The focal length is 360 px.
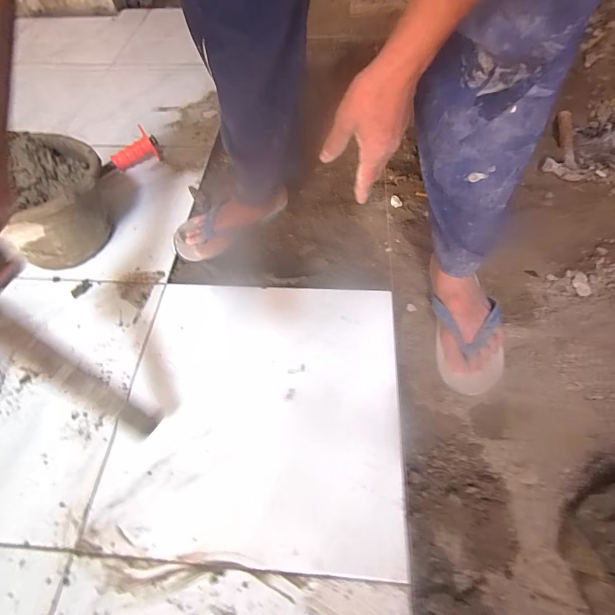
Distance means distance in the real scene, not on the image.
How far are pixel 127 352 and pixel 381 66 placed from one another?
1.711 ft

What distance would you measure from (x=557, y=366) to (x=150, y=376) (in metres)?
0.631

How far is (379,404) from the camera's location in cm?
50.3

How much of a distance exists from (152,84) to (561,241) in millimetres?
1190

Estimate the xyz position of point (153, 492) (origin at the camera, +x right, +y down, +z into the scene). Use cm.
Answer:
(-19.9, 23.9, 45.9)

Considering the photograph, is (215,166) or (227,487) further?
(215,166)

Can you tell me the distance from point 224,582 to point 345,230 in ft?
1.946

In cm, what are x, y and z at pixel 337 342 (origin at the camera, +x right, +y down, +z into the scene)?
(4.7, 5.5, 55.7)

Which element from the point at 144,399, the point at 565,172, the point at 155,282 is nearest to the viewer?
the point at 144,399

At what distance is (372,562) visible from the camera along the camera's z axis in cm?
40.9

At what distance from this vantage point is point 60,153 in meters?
0.604

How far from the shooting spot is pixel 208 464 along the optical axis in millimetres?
475

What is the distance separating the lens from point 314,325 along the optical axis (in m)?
0.568

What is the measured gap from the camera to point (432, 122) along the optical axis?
44.5cm

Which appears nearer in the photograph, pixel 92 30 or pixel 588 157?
pixel 588 157

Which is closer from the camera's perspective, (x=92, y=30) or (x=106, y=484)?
(x=106, y=484)

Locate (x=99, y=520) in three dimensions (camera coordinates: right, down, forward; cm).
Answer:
(-26.1, 26.8, 44.6)

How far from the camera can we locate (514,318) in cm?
59.7

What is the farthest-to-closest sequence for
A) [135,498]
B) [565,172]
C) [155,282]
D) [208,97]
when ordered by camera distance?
1. [208,97]
2. [565,172]
3. [155,282]
4. [135,498]

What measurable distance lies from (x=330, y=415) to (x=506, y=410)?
0.861ft

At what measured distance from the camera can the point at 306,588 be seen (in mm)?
402

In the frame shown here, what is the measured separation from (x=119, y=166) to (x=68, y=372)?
0.605 meters

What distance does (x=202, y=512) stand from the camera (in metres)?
0.446
